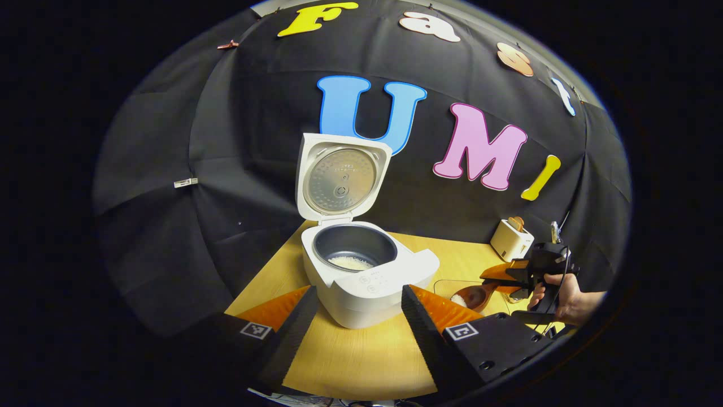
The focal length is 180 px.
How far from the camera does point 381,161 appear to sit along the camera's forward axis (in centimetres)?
46.8

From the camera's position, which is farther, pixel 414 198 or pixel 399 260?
pixel 414 198

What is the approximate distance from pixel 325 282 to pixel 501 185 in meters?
0.729

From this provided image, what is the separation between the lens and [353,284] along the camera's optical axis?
0.252 meters

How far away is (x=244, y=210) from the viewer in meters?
0.647

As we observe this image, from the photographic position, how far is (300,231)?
0.713m

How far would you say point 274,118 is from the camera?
49.5cm

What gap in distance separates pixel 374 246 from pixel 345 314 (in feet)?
0.874

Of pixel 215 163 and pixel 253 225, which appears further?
pixel 253 225

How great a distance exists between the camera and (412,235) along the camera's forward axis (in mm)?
767

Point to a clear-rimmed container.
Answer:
(446, 282)

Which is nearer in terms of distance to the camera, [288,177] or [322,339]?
[322,339]

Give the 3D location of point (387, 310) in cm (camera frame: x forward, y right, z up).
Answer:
(28.1, 4.7, -21.0)

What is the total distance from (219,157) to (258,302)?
0.583m

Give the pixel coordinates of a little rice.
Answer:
[351, 263]

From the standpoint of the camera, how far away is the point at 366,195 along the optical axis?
52.2 centimetres

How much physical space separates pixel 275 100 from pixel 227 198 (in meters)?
0.454

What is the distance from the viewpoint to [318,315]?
336mm

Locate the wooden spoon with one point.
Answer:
(474, 294)

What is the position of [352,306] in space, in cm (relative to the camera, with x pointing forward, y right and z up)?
(24.6, -1.5, -17.3)
